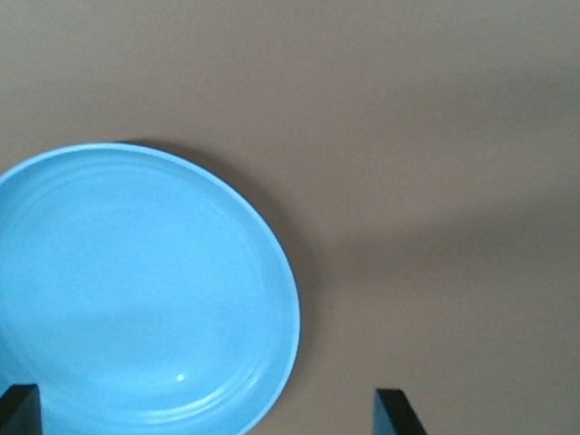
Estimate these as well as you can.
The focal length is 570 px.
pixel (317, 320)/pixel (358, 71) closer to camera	Pixel (358, 71)
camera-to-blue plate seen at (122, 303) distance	0.33 m
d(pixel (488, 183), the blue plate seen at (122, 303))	0.22 m
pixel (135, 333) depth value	0.33 m
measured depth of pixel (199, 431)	0.35 m
